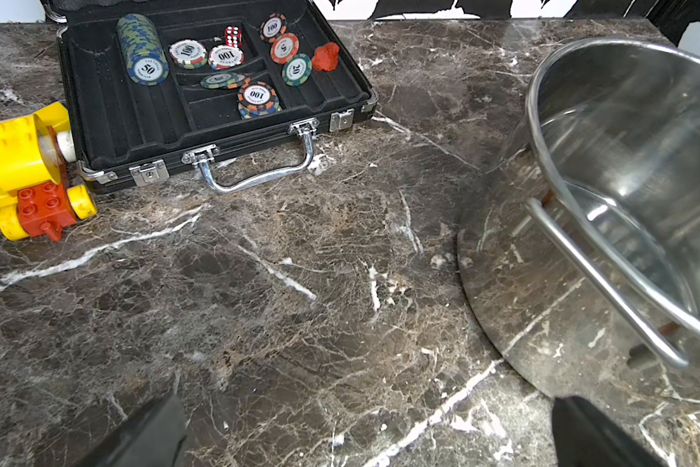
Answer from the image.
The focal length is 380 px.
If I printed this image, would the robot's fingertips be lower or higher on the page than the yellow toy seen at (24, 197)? The robot's fingertips are lower in the image.
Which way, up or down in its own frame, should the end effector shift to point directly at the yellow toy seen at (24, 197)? Move the gripper down.
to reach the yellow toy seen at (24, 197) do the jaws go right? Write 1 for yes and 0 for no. 0
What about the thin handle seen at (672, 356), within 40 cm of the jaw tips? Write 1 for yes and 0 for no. 1
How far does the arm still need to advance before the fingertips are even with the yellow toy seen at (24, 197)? Something like 20.8 cm.
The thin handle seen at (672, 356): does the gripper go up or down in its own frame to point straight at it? Move down.
